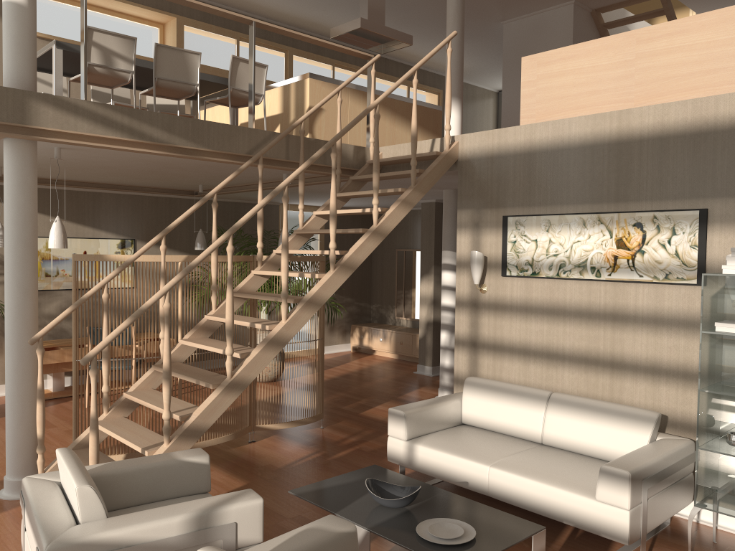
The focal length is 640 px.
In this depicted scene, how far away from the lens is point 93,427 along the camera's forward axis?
3441mm

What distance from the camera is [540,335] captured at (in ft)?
16.1

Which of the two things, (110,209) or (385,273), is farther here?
(385,273)

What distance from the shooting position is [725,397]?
3.71 m

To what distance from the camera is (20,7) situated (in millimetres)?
4178

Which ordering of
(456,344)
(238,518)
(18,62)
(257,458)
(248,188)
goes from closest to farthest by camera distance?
(238,518), (18,62), (257,458), (456,344), (248,188)

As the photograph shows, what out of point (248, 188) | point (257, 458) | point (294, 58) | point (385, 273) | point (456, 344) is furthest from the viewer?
point (385, 273)

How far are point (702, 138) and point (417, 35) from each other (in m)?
6.80

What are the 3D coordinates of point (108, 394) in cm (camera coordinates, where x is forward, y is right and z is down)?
(442, -180, 82)

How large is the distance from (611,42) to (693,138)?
106 centimetres

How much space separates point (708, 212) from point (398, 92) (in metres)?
7.99

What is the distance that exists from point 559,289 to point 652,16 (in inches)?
228

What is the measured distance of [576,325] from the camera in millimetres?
4685

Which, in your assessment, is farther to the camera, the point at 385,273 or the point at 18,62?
the point at 385,273

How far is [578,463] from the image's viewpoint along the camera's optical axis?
12.9 feet

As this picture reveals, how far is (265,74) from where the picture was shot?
20.4ft

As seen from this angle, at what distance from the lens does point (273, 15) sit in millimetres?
9264

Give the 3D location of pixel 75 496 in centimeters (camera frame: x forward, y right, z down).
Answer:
(259, -119, 90)

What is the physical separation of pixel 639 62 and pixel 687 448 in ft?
8.67

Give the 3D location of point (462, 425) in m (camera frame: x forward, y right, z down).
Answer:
(4.84, 0.72, 1.14)

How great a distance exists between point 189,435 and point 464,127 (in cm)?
1016

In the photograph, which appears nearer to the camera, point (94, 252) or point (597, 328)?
point (597, 328)

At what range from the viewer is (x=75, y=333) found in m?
4.65
